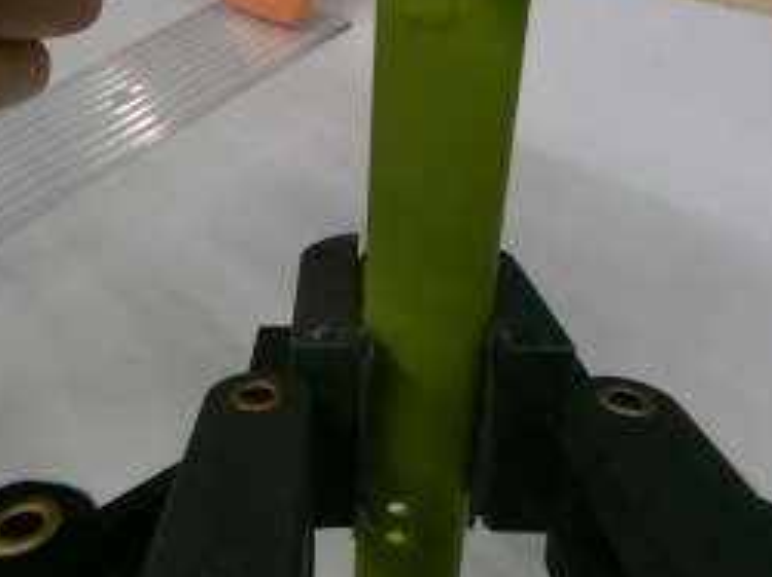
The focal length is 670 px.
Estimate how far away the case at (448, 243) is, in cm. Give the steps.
Physical size ≈ 1.4 cm
Edge pixels: (369, 239), (498, 247)
Apparent size = √((498 − 369)² + (247 − 239)²) = 129 px
Depth = focal length × physical size / apparent size = 670 × 1.4 / 129 = 7.3 cm
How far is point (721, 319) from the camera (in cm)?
20.5
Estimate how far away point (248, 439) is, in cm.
6.2
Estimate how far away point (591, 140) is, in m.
0.275
